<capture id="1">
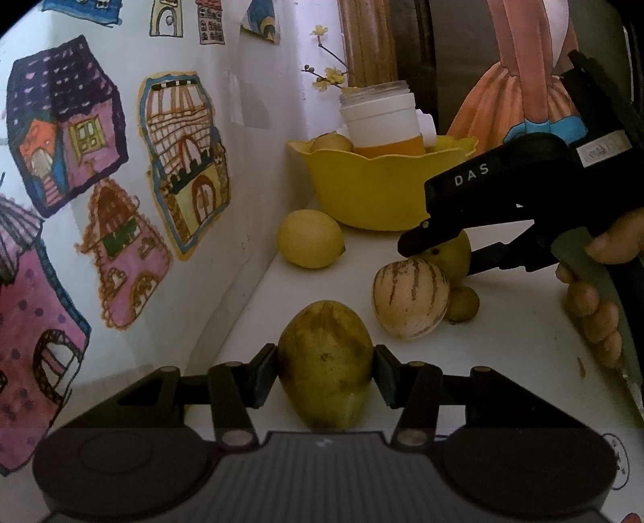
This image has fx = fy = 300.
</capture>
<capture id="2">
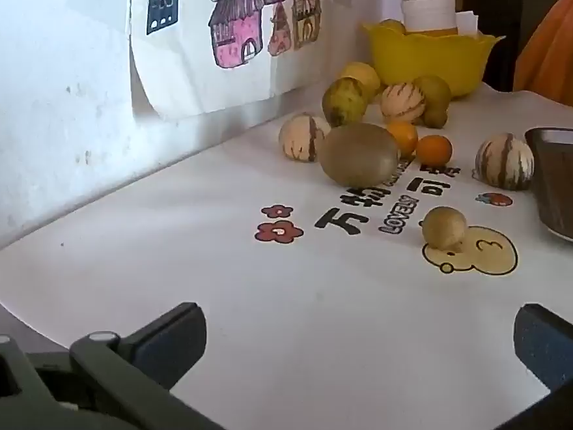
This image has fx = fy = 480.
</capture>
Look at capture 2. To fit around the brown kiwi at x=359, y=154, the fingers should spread 65 millimetres.
